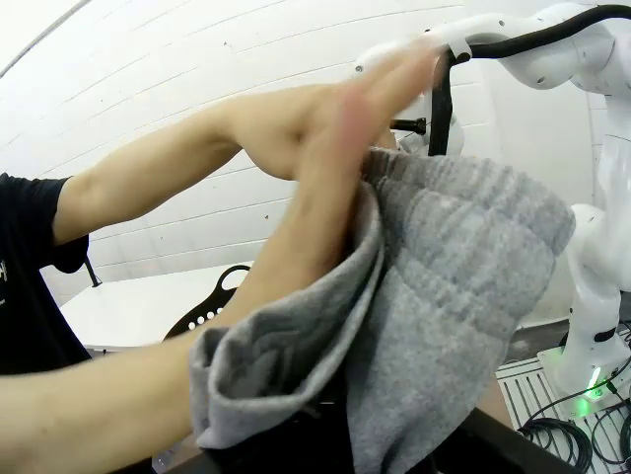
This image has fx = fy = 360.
From the lens, the spot at (313, 68) is about 1.53 m away.
Measured from the camera, the farther of the spot at (606, 298) and the spot at (141, 33) is the spot at (141, 33).
In camera coordinates, the spot at (112, 278) has a depth of 2.07 m.
The camera is separated from the spot at (84, 79) by 1.64 m.
